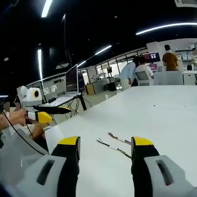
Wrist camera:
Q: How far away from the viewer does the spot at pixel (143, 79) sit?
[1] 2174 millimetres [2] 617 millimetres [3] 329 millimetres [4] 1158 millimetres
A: 1
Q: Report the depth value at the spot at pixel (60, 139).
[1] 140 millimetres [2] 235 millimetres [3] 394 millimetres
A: 3
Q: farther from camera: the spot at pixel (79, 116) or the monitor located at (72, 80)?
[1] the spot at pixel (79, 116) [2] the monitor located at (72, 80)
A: 2
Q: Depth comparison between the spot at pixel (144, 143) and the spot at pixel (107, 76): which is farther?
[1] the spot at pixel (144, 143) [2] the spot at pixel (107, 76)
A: 2
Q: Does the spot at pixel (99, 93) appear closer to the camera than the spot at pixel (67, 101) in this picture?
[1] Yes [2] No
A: 2
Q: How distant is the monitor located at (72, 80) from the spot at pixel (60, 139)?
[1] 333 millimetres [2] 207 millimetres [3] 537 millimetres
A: 3
